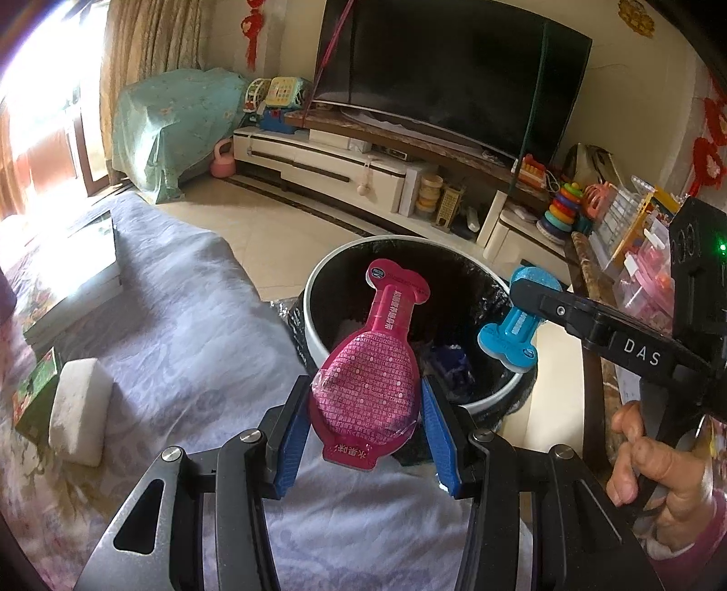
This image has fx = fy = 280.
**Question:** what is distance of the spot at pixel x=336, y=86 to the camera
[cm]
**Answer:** 105.0cm.

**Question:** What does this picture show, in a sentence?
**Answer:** It shows two hand-held grippers holding a pinkish-red packet and a blue one over a lined bin in a home living room.

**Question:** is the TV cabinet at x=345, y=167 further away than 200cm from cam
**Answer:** No.

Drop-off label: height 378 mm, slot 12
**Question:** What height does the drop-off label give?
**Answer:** 378 mm

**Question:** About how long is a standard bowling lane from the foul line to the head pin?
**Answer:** It is about 18.3 metres, or 60 feet.

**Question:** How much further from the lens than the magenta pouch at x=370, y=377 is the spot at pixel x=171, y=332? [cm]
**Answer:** 8.0cm.

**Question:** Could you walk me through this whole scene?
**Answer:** A gripper is holding a pinkish-red, bone-ended packet above a bin lined with a black bag, while a second gripper, held by a person's hand on the right, holds a blue one. A cloth-covered table fills the left and foreground, with a few boxes on it. Behind are a large television on a long low cabinet, some toys and a window with curtains.

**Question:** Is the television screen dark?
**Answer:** Yes, it's dark.

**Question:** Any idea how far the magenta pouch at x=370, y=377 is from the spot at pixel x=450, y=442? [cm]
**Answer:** 4.3cm.

